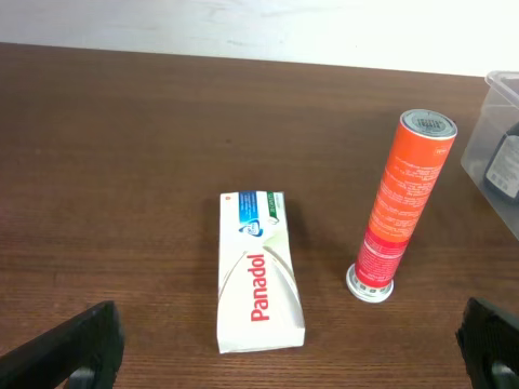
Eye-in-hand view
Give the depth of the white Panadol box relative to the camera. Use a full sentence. The camera sees the white Panadol box at a depth of 21.1 cm.
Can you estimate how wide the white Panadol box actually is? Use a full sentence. Edge to edge, the white Panadol box spans 4.7 cm.
